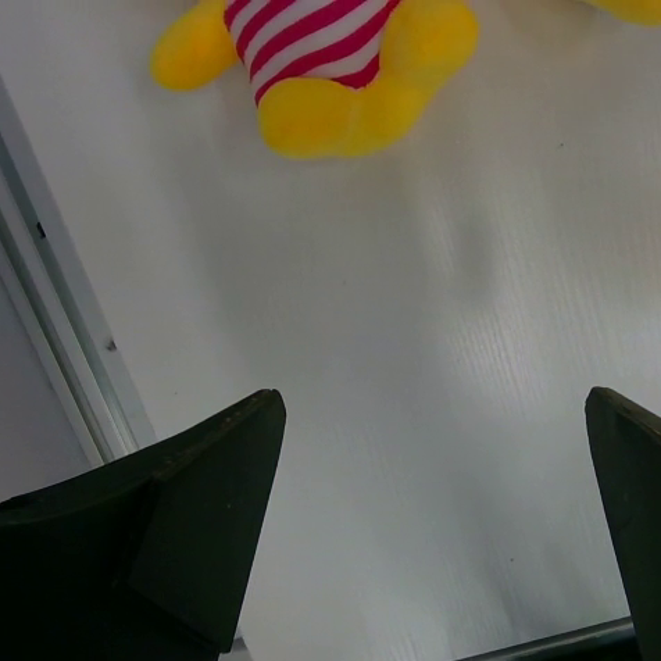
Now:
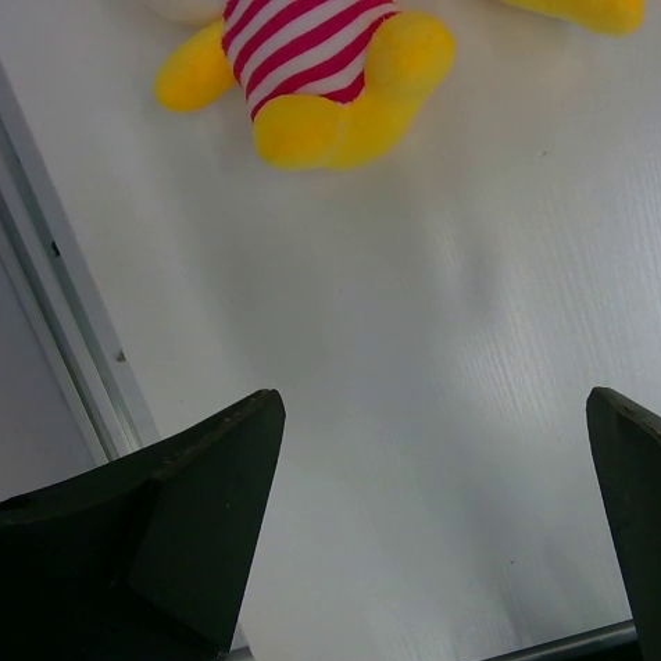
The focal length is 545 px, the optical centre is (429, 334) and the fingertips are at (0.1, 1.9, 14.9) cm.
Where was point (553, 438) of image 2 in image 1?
[548, 434]
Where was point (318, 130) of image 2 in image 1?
[328, 117]
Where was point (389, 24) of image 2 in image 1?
[408, 3]
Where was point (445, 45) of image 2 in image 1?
[466, 28]
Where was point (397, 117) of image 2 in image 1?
[412, 103]
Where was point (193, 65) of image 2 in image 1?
[193, 40]
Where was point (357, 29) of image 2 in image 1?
[373, 8]
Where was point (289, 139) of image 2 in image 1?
[297, 126]
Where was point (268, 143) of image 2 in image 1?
[274, 129]
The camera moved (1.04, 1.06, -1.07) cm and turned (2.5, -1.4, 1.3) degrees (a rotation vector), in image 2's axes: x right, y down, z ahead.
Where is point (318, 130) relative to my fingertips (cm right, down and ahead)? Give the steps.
Match in image 1: (328, 117)
Lens distortion: small
With the camera's turn undone = (328, 117) rotated by (-2.5, 1.4, -1.3) degrees = (339, 147)
Parallax in x = 339 − 318 = 21 px
Pixels from centre = 339 − 429 = -90 px
Depth = (focal length × move right − pixels from centre × move ahead) / parallax = (545 × 1.04 − (-90) × (-1.07)) / 21 = (566.8 − 96.3) / 21 = 470.5 / 21 = 22.4 cm
Right of the camera = (x − centre x) × depth / focal length = (318 − 429) × 22.4 / 545 = -4.6 cm
Down from the camera = (y − centre y) × depth / focal length = (130 − 334) × 22.4 / 545 = -8.4 cm
Offset = (right, down, depth) − fingertips = (-4.6, -8.4, 22.4) − (0.1, 1.9, 14.9) = (-4.7, -10.3, 7.5) cm
Would closing now pinch that exact spot? no
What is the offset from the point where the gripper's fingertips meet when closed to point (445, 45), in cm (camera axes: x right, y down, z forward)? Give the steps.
Match in image 1: (466, 28)
Lens distortion: small
With the camera's turn undone = (466, 28) rotated by (-2.5, 1.4, -1.3) degrees = (472, 57)
Parallax in x = 472 − 445 = 27 px
Pixels from centre = 472 − 429 = 43 px
Depth = (focal length × move right − pixels from centre × move ahead) / parallax = (545 × 1.04 − 43 × (-1.07)) / 27 = (566.8 − (-46.01)) / 27 = 612.81 / 27 = 22.7 cm
Right of the camera ≈ 0.7 cm
Down from the camera ≈ -12.2 cm
Offset = (right, down, depth) − fingertips = (0.7, -12.2, 22.7) − (0.1, 1.9, 14.9) = (0.6, -14.1, 7.8) cm
Would closing now pinch that exact spot? no
